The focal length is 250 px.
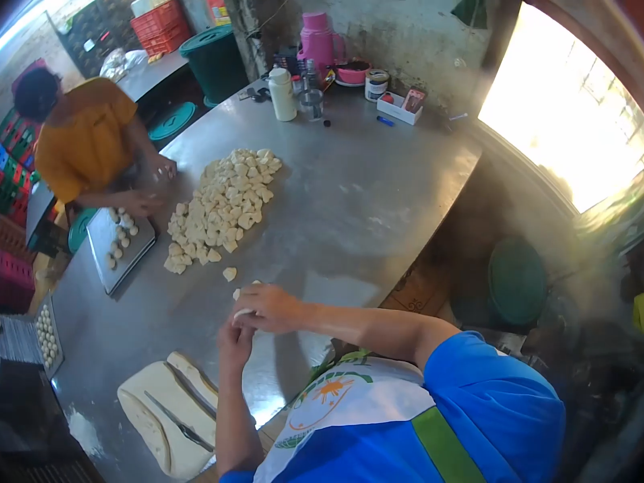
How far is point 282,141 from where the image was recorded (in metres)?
0.954

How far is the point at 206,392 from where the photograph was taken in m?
0.568

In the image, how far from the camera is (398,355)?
1.241ft

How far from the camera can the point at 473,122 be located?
844 millimetres

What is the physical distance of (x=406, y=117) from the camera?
926 millimetres

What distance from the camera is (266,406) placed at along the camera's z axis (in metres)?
0.576

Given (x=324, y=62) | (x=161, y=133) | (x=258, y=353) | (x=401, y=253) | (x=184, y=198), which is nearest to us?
(x=258, y=353)

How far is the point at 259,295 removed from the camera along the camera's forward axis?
420mm

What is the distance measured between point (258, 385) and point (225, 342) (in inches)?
11.72

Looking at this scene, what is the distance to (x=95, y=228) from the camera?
2.636ft

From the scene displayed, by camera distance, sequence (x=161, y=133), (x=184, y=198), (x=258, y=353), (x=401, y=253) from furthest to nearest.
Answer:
(x=161, y=133) → (x=184, y=198) → (x=401, y=253) → (x=258, y=353)

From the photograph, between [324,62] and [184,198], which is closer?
[184,198]

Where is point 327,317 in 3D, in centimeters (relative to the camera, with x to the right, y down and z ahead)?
(1.0, 13.3, 41.9)

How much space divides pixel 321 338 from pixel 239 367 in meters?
0.312

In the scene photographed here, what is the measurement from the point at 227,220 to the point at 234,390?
52.3 cm

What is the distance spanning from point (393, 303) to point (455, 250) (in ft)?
1.800

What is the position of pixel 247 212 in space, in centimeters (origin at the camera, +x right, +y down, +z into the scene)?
(-23.9, -9.3, 77.5)

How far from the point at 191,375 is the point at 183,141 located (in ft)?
3.312

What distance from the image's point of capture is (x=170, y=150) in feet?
3.151

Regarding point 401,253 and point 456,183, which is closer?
point 401,253

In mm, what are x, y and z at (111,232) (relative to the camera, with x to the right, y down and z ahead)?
(-893, -45, 769)

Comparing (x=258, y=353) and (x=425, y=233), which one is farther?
(x=425, y=233)

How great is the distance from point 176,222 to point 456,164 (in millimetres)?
1079
